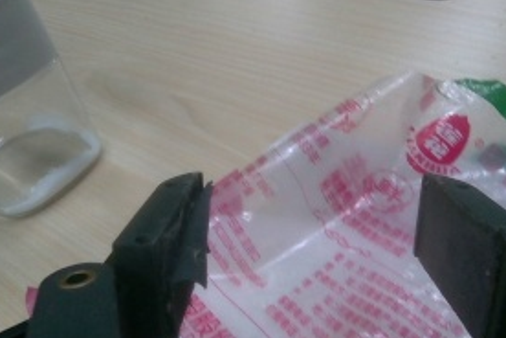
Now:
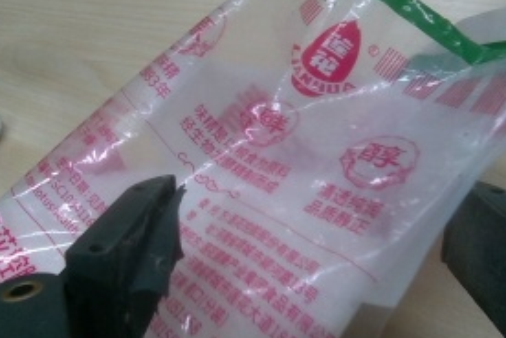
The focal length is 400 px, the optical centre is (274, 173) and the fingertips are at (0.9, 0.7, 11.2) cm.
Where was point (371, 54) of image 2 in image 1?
[477, 146]
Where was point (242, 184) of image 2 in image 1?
[371, 244]
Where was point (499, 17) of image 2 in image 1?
out of view
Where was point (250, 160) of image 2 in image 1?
[374, 223]
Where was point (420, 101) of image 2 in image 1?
out of view
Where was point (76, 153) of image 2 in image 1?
[235, 201]
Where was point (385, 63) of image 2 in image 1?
[488, 155]
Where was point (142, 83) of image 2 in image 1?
[296, 149]
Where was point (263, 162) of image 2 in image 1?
[386, 227]
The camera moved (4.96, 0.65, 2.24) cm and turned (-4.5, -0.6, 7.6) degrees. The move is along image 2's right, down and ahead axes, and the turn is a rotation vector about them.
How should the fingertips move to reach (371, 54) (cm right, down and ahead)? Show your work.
Match in image 1: (477, 146)
Lens distortion: small
Without the rotation = (477, 146) rotated by (4.5, 0.6, -7.6) degrees = (477, 87)
Shift in x = 477 - 371 = 106 px
Pixels from centre = 477 - 274 = 203 px
Depth = (focal length * move right - pixels from centre * move ahead) / shift = (400 * 4.96 - 203 * 2.24) / 106 = (1984 - 454.72) / 106 = 1529.28 / 106 = 14.4 cm
Right of the camera = (x - centre x) * depth / focal length = (371 - 274) * 14.4 / 400 = 3.5 cm
Down from the camera = (y - centre y) * depth / focal length = (54 - 173) * 14.4 / 400 = -4.3 cm
Offset = (right, down, depth) - fingertips = (3.5, -4.3, 14.4) - (0.9, 0.7, 11.2) = (2.6, -5.0, 3.2) cm
Is that point where the fingertips would close? no
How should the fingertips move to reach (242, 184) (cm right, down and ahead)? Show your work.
Match in image 1: (371, 244)
Lens distortion: small
Without the rotation = (371, 244) rotated by (4.5, 0.6, -7.6) degrees = (381, 199)
Shift in x = 381 - 242 = 139 px
Pixels from centre = 381 - 274 = 107 px
Depth = (focal length * move right - pixels from centre * move ahead) / shift = (400 * 4.96 - 107 * 2.24) / 139 = (1984 - 239.68) / 139 = 1744.32 / 139 = 12.5 cm
Right of the camera = (x - centre x) * depth / focal length = (242 - 274) * 12.5 / 400 = -1.0 cm
Down from the camera = (y - centre y) * depth / focal length = (184 - 173) * 12.5 / 400 = 0.3 cm
Offset = (right, down, depth) - fingertips = (-1.0, 0.3, 12.5) - (0.9, 0.7, 11.2) = (-1.9, -0.4, 1.3) cm
Is that point where the fingertips would close? maybe
